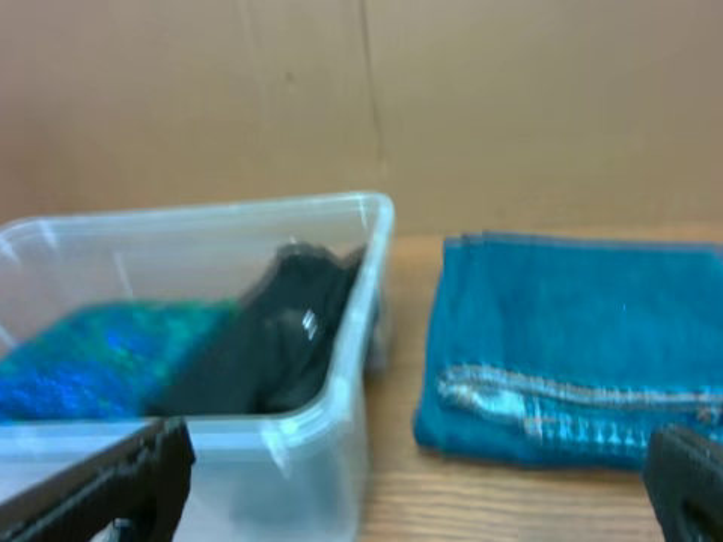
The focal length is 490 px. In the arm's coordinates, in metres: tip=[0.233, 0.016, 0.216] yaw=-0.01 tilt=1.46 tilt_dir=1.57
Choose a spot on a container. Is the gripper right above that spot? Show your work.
Container: at (282, 464)
Where the gripper would land: below the picture
Offset right in the picture ≈ -0.080 m
Offset up in the picture ≈ 0.092 m
Picture right, in the arm's axes = (cos(yaw), sin(yaw)) = (cos(-0.01), sin(-0.01)) = (1.000, -0.010)
Picture up, in the arm's axes = (-sin(yaw), cos(yaw)) = (0.010, 1.000)
Move = offset right · picture right + offset up · picture up = -0.080 · (1.000, -0.010) + 0.092 · (0.010, 1.000) = (-0.079, 0.093) m
Goal = tip + move = (0.233, 0.016) + (-0.079, 0.093) = (0.154, 0.109) m
Distance to move = √((-0.079)² + 0.093²) = 0.122 m
Lined up (within 0.02 m)? 0.122 ≥ 0.02, so no
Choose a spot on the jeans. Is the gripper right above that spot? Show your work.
Jeans: at (607, 339)
Where the gripper would land: below the picture
Offset right in the picture ≈ 0.128 m
Offset up in the picture ≈ 0.233 m
Picture right, in the arm's axes = (cos(yaw), sin(yaw)) = (cos(-0.01), sin(-0.01)) = (1.000, -0.010)
Picture up, in the arm's axes = (-sin(yaw), cos(yaw)) = (0.010, 1.000)
Move = offset right · picture right + offset up · picture up = 0.128 · (1.000, -0.010) + 0.233 · (0.010, 1.000) = (0.130, 0.232) m
Goal = tip + move = (0.233, 0.016) + (0.130, 0.232) = (0.363, 0.248) m
Distance to move = √(0.130² + 0.232²) = 0.266 m
Lined up (within 0.02 m)? 0.266 ≥ 0.02, so no
